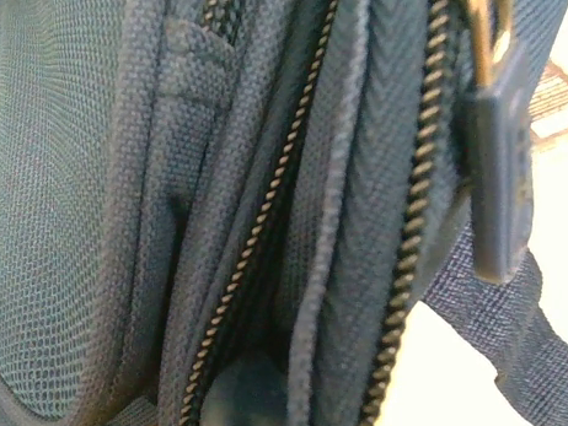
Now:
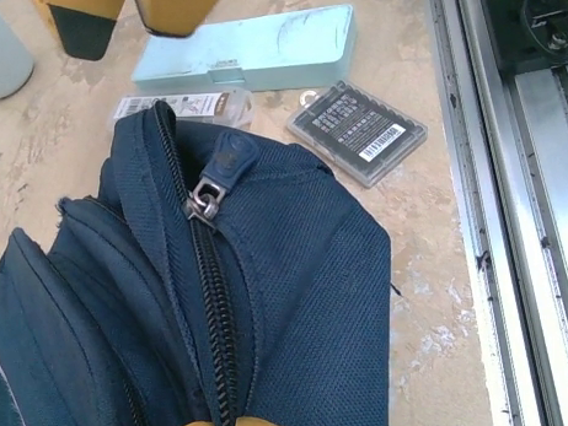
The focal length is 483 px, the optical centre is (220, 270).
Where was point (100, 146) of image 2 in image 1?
hidden
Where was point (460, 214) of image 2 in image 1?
out of view
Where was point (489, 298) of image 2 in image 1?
out of view
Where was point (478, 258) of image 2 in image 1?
out of view
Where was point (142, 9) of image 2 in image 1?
out of view
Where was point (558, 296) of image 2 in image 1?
out of view
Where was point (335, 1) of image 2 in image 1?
out of view
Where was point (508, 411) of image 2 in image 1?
out of view
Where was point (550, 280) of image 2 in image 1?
out of view
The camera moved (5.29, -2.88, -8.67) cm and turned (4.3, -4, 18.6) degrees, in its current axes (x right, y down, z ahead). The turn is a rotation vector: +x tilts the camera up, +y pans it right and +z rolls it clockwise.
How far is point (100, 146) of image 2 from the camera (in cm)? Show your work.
Same point in image 1: hidden, so can't triangulate
Depth by eye ≈ 45.3 cm
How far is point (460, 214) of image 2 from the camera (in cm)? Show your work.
Same point in image 1: out of view, so can't triangulate
Depth by eye ≈ 29.8 cm
